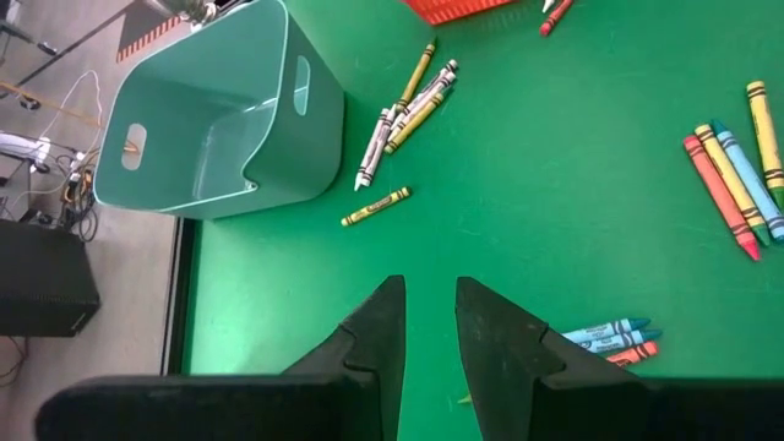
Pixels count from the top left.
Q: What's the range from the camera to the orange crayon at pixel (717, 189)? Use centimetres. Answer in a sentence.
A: It's roughly 26.3 centimeters from the lens.
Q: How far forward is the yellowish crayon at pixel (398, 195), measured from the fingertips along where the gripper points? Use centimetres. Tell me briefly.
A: About 27.2 centimeters.
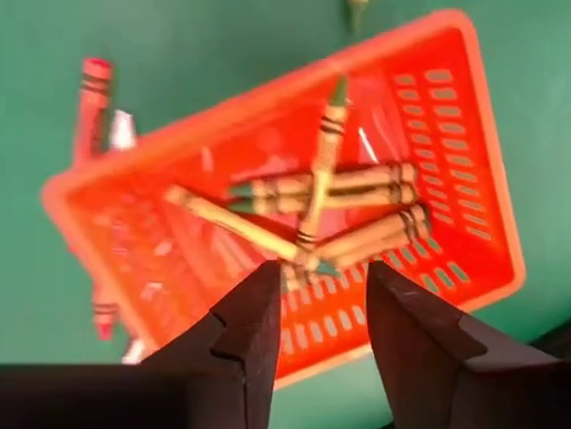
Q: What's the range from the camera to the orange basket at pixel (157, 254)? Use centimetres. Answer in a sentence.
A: It's roughly 17.7 centimeters from the lens.
